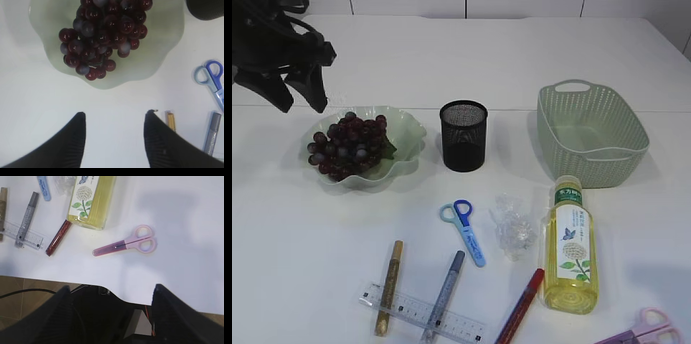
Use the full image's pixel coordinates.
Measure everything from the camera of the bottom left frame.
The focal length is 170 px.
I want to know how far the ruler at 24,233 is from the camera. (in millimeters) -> 387 millimeters
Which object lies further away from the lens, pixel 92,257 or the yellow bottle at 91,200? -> pixel 92,257
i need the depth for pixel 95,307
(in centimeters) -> 79.1 centimeters
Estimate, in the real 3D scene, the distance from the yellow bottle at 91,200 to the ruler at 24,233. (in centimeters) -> 19.3 centimeters
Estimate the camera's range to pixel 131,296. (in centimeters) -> 32.6 centimeters
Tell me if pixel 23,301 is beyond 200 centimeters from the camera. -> no
